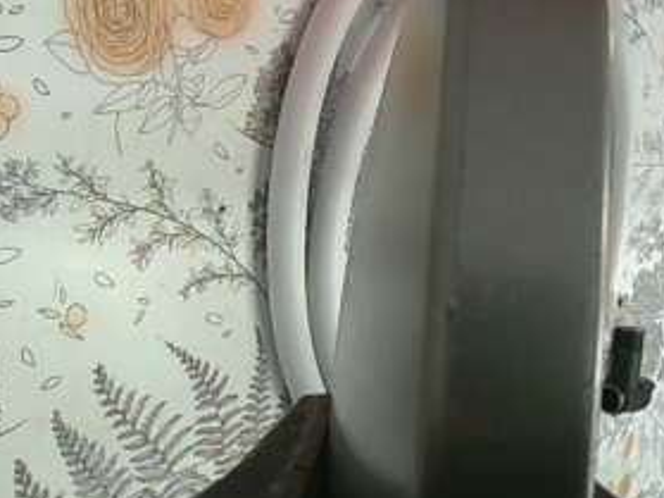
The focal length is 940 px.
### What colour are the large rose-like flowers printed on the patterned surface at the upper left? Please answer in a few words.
Pale orange

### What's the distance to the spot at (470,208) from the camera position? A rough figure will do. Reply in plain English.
The depth is 7 cm.

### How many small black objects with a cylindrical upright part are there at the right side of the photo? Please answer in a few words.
Just one

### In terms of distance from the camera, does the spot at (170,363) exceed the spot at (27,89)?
Yes

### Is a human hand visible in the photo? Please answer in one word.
No

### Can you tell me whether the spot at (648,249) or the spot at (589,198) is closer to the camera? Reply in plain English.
The spot at (589,198) is the nearer one.

